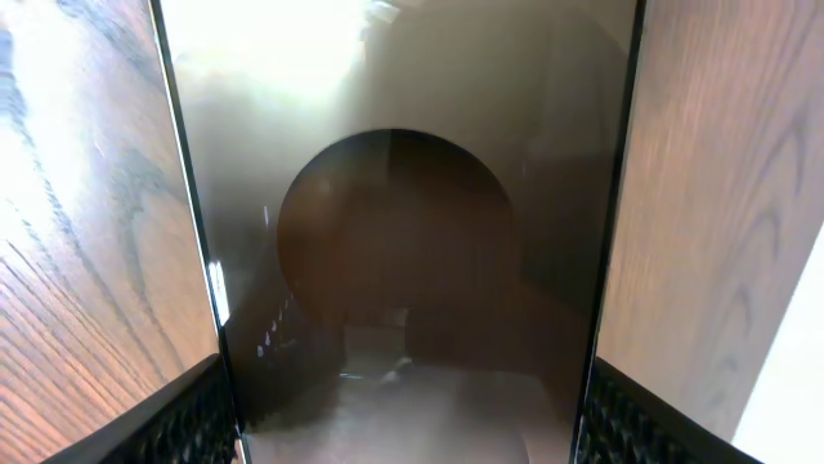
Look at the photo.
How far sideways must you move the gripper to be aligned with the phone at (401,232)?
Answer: left by 0.2 cm
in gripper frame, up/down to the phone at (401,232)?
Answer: up by 3.6 cm
